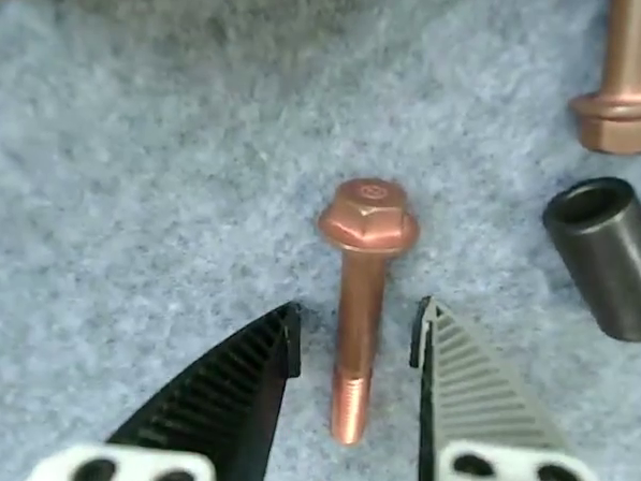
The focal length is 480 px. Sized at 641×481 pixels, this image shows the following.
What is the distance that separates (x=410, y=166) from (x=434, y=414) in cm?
5.0

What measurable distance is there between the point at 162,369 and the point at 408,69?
94mm

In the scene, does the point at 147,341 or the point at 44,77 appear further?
the point at 147,341

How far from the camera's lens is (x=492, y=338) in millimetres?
124

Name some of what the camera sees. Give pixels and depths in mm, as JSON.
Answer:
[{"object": "bolt", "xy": [364, 263], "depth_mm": 105}, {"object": "sleeve", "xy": [609, 257], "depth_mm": 96}]

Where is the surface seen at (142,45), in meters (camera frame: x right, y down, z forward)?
(-0.033, -0.036, 0.091)

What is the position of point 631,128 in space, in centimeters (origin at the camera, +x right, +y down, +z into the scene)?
(5.5, -2.0, 8.5)

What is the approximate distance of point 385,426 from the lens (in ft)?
0.453

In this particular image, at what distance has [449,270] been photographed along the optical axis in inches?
4.51

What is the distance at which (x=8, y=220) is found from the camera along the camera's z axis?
0.107 m

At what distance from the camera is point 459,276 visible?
11.5cm

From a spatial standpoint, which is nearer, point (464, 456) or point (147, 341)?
point (464, 456)

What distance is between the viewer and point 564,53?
0.093 meters

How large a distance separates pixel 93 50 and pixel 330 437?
0.372 feet

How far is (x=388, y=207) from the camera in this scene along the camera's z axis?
0.314 feet

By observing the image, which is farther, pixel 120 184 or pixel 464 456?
pixel 120 184

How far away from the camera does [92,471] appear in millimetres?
73

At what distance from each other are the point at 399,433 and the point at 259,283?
0.207 feet
